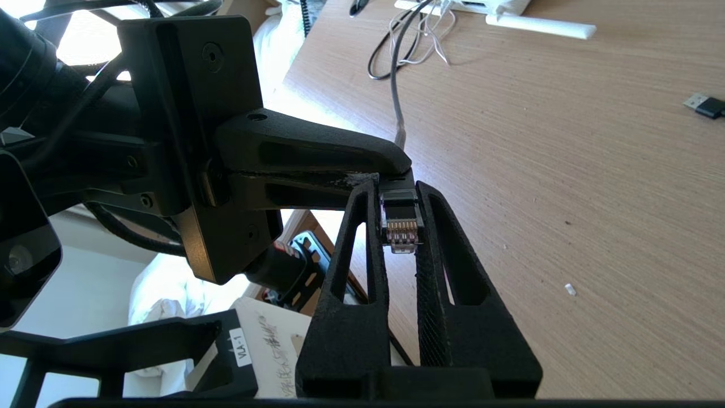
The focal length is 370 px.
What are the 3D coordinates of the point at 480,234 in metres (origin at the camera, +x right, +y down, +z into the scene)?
(0.132, 0.033, 0.419)

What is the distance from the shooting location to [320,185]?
13.9 cm

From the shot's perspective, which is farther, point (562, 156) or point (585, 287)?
point (562, 156)

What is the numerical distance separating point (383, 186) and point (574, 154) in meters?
0.316

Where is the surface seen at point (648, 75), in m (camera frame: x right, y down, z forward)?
(0.265, -0.121, 0.340)

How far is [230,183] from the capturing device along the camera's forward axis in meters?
0.151

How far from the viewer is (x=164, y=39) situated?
0.124m

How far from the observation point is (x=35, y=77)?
15.1cm

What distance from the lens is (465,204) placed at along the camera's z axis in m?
0.449

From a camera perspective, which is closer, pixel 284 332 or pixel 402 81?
pixel 284 332

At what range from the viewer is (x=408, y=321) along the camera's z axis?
1.465 feet

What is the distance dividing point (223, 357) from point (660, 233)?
1.177ft

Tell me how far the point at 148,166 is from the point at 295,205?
55 millimetres

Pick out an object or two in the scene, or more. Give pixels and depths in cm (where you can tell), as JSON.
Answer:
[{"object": "dark cable", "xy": [394, 85]}, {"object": "wooden desk", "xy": [566, 169], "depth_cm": 36.8}, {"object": "router", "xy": [503, 4]}]

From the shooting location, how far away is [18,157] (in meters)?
0.133

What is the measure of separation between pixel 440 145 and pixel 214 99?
1.359 ft

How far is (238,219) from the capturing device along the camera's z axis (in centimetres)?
16.3

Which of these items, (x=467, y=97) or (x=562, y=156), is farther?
(x=467, y=97)
